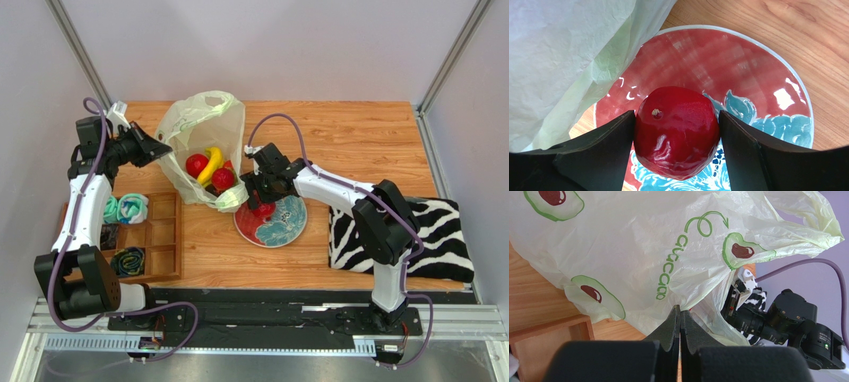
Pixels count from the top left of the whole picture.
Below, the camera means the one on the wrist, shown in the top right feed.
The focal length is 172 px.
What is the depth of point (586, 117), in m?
0.223
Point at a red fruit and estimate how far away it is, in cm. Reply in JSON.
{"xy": [678, 145], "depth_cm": 11.5}
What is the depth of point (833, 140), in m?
0.175
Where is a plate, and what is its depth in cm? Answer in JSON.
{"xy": [748, 75], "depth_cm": 15.2}
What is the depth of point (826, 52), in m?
0.150
